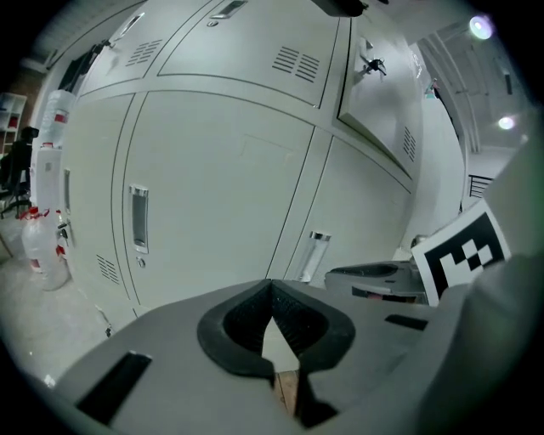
From the camera, how far is the surface at x=195, y=173 (meters)? No need to be exact. Tell me briefly.
Roughly 0.14 m from the viewpoint.
From the camera, how far is the surface at x=337, y=172 (meters)? No need to be exact. Tell me briefly.
Roughly 0.17 m from the viewpoint.
From the camera, how far is the surface at x=166, y=286 (meters)? No need to be exact. Tell me briefly.
Roughly 0.18 m from the viewpoint.
From the camera, how far is the surface at x=309, y=113 (meters)? No need to be exact. Tell me briefly.
Roughly 0.14 m from the viewpoint.
From the camera, how far is the surface at x=261, y=200 (meters)? No need to be exact. Tell me briefly.
Roughly 0.16 m from the viewpoint.
From the camera, how far is the surface at x=354, y=161 (meters)? No need to be exact. Tell me briefly.
Roughly 0.17 m from the viewpoint.
Find the distance between the surface at x=269, y=129 and the camera. In meters, please. No need to be exact. Tell me briefly.
About 0.14 m from the camera.
